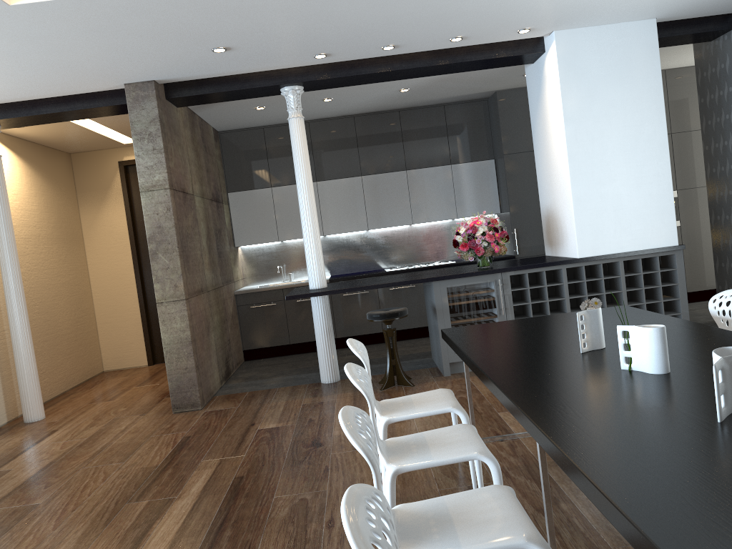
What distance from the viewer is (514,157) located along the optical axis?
26.3 feet

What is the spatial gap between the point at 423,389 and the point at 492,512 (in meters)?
3.48

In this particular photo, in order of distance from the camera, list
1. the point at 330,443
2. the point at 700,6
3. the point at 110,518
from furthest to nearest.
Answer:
the point at 700,6, the point at 330,443, the point at 110,518

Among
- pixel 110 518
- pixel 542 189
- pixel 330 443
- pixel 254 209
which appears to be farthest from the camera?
pixel 254 209

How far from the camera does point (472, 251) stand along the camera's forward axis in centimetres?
632

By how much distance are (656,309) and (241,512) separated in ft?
14.5

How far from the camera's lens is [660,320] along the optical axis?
3.40 metres

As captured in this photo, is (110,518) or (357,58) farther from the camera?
(357,58)

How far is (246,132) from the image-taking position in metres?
8.32

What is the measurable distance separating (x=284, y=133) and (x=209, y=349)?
3297 millimetres

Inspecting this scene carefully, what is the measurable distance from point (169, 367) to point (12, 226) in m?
2.15

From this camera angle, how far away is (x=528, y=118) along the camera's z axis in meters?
7.98

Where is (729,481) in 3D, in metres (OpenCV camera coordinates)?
(0.81, 0.46, 1.41)

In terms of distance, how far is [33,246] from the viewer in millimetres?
7241

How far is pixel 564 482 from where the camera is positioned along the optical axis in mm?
3245

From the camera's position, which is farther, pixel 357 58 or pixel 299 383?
pixel 299 383

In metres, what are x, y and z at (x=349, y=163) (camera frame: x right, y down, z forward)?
(-0.22, -1.47, 8.38)

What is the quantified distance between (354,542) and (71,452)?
14.8 feet

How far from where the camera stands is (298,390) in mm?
6080

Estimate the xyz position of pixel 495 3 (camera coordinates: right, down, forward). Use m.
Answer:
(0.98, -2.04, 4.78)

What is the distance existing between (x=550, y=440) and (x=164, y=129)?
491 cm

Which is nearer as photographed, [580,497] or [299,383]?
[580,497]

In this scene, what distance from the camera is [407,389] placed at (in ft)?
18.3
